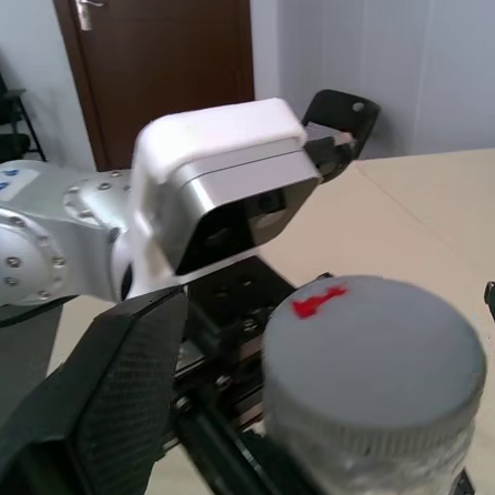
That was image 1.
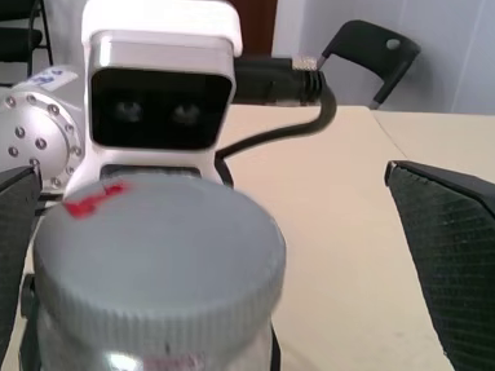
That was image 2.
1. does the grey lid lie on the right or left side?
left
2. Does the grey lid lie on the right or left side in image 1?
right
